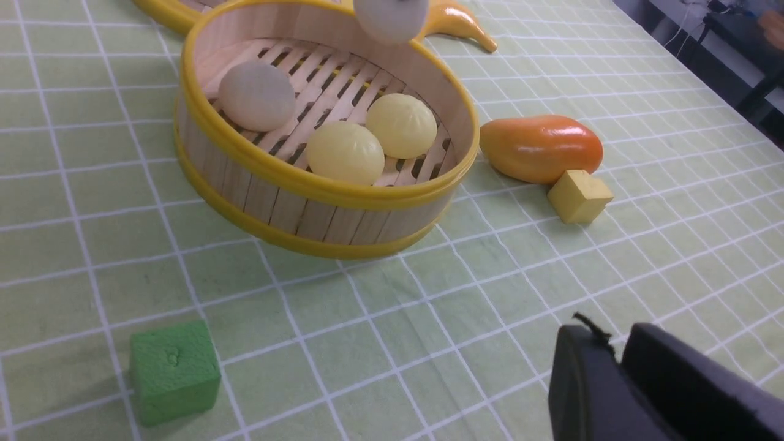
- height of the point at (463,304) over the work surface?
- Relative to the work surface, the height of the point at (463,304) is 0.000 metres.
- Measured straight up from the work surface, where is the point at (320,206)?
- Measured up from the work surface, the point at (320,206) is at 0.047 metres.
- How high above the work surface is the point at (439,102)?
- Relative to the work surface, the height of the point at (439,102) is 0.047 metres.
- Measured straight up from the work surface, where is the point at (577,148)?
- The point at (577,148) is 0.053 metres above the work surface.
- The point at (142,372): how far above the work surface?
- The point at (142,372) is 0.032 metres above the work surface.
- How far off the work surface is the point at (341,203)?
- The point at (341,203) is 0.055 metres above the work surface.
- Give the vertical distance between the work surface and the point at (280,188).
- Relative to the work surface, the height of the point at (280,188) is 0.051 metres.
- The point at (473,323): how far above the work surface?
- Measured up from the work surface, the point at (473,323) is at 0.000 metres.
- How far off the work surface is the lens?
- The camera is 0.290 metres above the work surface.
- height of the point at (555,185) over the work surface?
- Measured up from the work surface, the point at (555,185) is at 0.020 metres.
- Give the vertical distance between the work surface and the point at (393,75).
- The point at (393,75) is 0.038 metres above the work surface.
